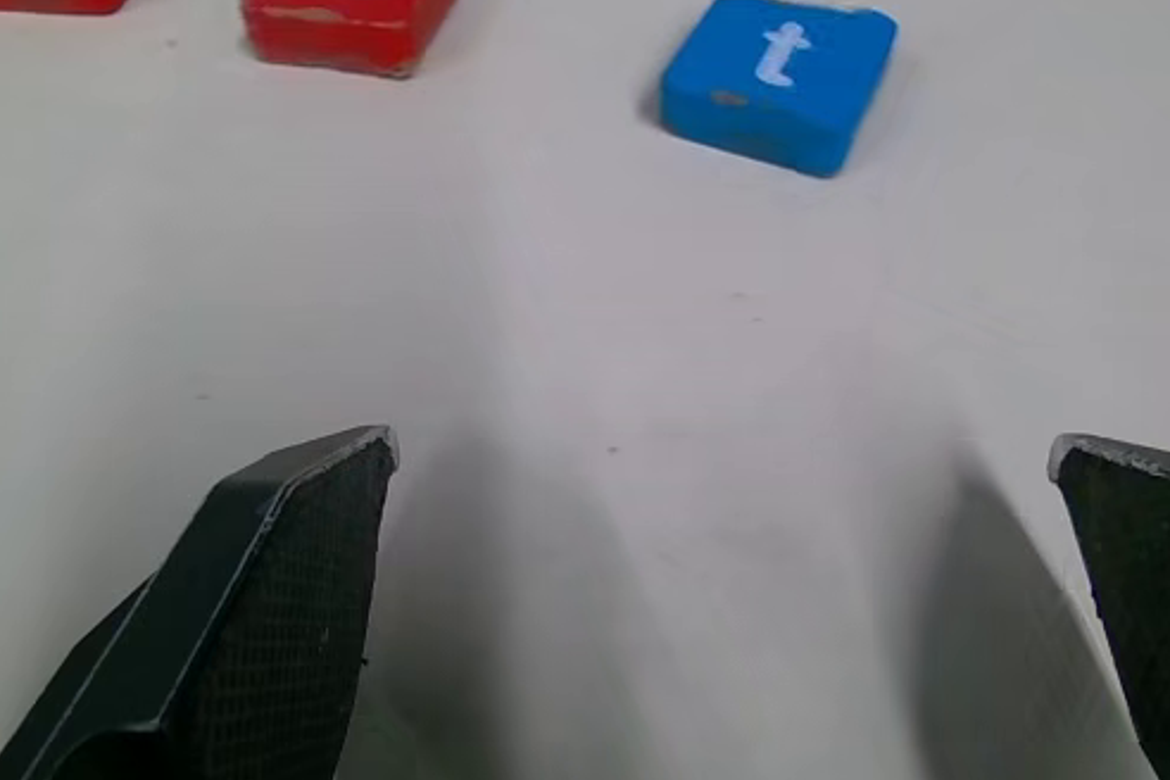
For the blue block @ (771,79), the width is 3 cm.
